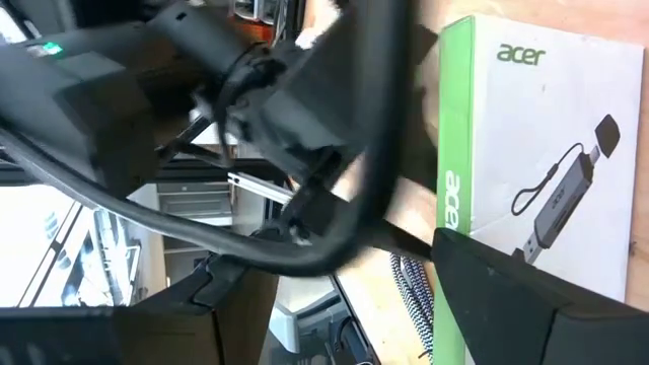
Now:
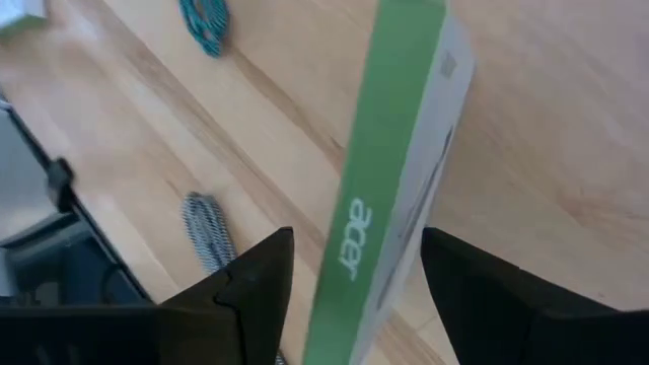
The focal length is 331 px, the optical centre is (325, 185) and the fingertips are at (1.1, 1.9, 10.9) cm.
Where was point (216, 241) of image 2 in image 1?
[416, 286]
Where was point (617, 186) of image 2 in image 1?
out of view
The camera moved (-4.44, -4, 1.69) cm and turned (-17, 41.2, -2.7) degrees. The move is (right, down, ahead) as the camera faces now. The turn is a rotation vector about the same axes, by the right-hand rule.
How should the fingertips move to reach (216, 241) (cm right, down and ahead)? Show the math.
In image 1: (416, 286)
Lens distortion: small
Corrected for the turn = (416, 286) rotated by (17, -41.2, 2.7) degrees = (162, 182)
Parallax in y = 182 − 241 = -59 px
Pixels from centre = 182 − 185 = -3 px
Depth = (focal length × move down − pixels from centre × move ahead) / parallax = (331 × (-4) − (-3) × 1.69) / (-59) = (-1324 − (-5.07)) / (-59) = -1318.93 / (-59) = 22.4 cm
Right of the camera = (x − centre x) × depth / focal length = (216 − 325) × 22.4 / 331 = -7.4 cm
Down from the camera = (y − centre y) × depth / focal length = (241 − 185) × 22.4 / 331 = 3.8 cm
From the fingertips = (right, down, depth) − fingertips = (-7.4, 3.8, 22.4) − (1.1, 1.9, 10.9) = (-8.5, 1.9, 11.5) cm
Would closing now pinch that exact spot? no
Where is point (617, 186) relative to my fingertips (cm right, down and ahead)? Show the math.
In image 1: out of view, so can't triangulate
Estimated depth ≈ 12.3 cm
Right of the camera ≈ 11.0 cm
Down from the camera ≈ 0.0 cm
From the fingertips = (right, down, depth) − fingertips = (11.0, 0.0, 12.3) − (1.1, 1.9, 10.9) = (9.9, -1.9, 1.4) cm
Would closing now pinch that exact spot? no
